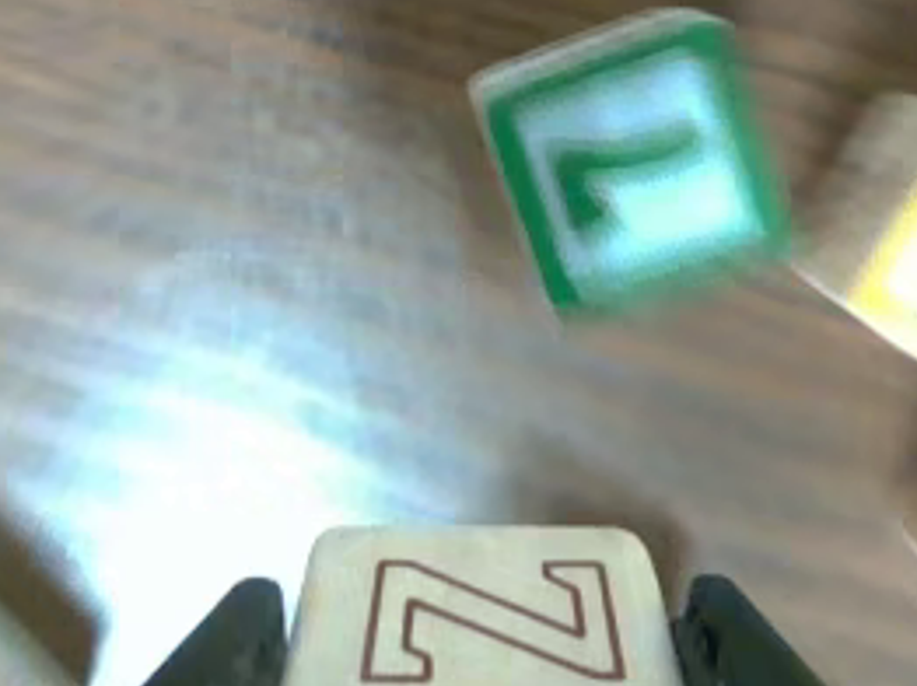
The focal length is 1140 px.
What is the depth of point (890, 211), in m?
0.14
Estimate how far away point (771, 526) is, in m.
0.18
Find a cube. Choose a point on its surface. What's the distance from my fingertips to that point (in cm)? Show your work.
Where the fingertips would meet: pixel (452, 649), depth ~ 9.5 cm
Cube: pixel (614, 110), depth ~ 13.2 cm
Ahead = object depth - fingertip depth = 13.2 - 9.5 = 3.7 cm
Right of the fingertips ~ 1.8 cm
Down from the fingertips ~ -5.0 cm
Total distance = sqrt(ahead**2 + right**2 + down**2) = sqrt(3.7**2 + 1.8**2 + (-5.0)**2) = 6.5 cm
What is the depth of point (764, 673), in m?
0.07
